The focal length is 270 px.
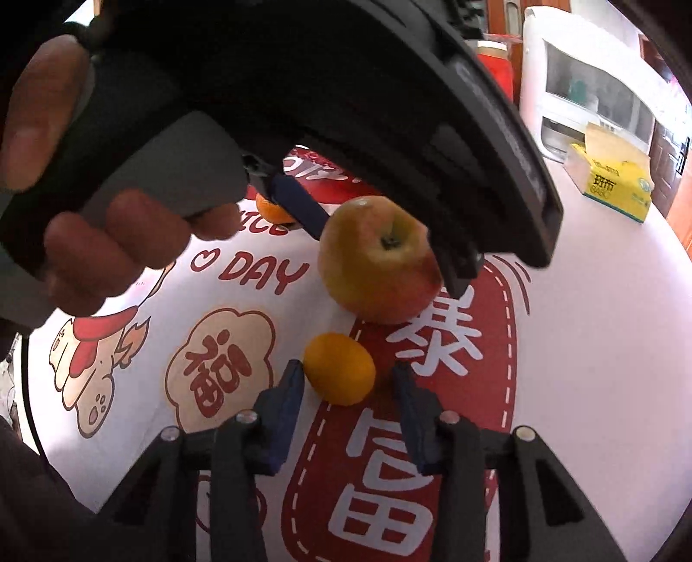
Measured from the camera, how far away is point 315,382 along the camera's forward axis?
0.359ft

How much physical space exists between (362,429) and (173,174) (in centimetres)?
12.1

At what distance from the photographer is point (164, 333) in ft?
0.528

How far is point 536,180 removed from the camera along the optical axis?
0.150ft

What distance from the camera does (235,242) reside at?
0.707 ft

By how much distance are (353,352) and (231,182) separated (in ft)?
0.267

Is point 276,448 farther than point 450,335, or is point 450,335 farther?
point 450,335

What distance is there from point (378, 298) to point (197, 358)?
4.68 inches

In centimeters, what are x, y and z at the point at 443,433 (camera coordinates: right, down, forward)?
(3.0, 4.2, 7.0)

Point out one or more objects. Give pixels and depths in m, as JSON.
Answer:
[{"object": "apple", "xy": [376, 259], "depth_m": 0.114}, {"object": "small orange fruit", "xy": [340, 368], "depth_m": 0.107}]

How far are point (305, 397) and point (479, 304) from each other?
11.4 centimetres

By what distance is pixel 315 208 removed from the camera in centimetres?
15.8

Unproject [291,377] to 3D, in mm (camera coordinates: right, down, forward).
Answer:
(-23, 33, 106)

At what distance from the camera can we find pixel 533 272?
15.8 centimetres

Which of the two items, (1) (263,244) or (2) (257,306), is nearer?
(2) (257,306)

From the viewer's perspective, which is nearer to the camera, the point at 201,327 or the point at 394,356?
the point at 394,356

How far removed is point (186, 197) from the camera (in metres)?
0.052

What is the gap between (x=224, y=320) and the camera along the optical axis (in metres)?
0.162
